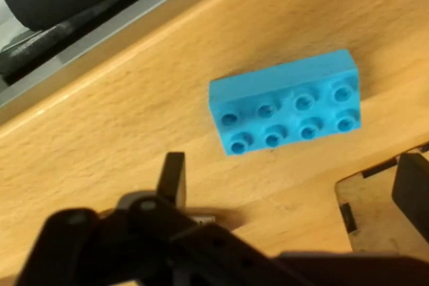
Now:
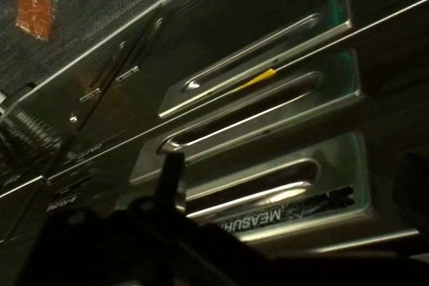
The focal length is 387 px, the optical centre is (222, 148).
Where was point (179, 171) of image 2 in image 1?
on the gripper
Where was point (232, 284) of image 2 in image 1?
on the gripper
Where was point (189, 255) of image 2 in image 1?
on the gripper
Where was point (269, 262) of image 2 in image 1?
on the gripper
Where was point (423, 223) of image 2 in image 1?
on the gripper
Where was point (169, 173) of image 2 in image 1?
on the gripper
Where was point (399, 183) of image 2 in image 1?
on the gripper
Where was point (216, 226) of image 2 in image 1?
on the gripper
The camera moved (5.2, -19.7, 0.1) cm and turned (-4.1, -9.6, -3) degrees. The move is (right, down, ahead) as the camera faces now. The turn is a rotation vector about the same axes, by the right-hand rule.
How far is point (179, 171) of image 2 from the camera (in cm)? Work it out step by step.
In image 1: it moves with the camera, so can't triangulate
Depth ~ 13.7 cm
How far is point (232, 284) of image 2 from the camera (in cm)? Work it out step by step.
In image 1: it moves with the camera, so can't triangulate
Depth ~ 7.8 cm
